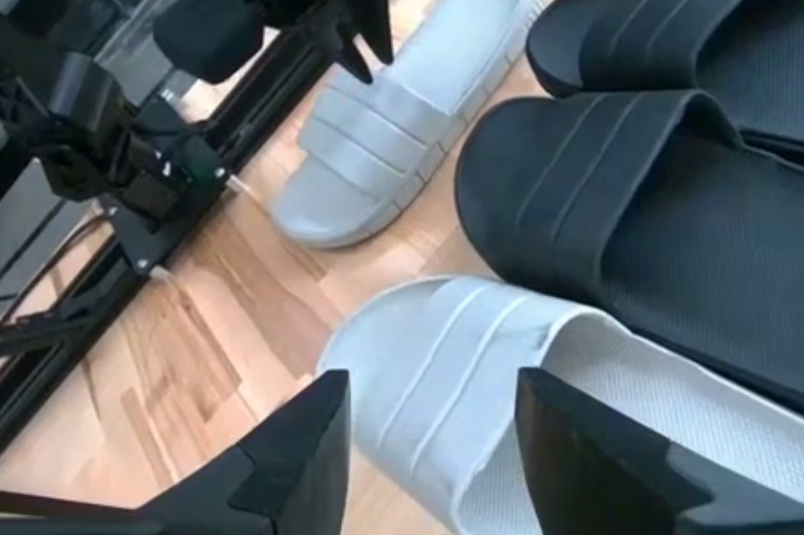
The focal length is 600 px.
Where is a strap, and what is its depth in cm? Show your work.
Pixel: (618, 125)
Opposite edges: (523, 266), (671, 92)
Apparent size = sqrt((671 - 523)**2 + (266 - 92)**2) = 228 px
Actual size ~ 8.5 cm
Depth = focal length * actual size / apparent size = 600 * 8.5 / 228 = 22.4 cm
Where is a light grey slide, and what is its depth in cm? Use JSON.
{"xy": [382, 126], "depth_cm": 38.7}
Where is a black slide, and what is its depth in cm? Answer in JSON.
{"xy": [777, 271], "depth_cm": 21.2}
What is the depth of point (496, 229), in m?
0.264
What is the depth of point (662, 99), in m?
0.222
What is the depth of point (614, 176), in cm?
22.0
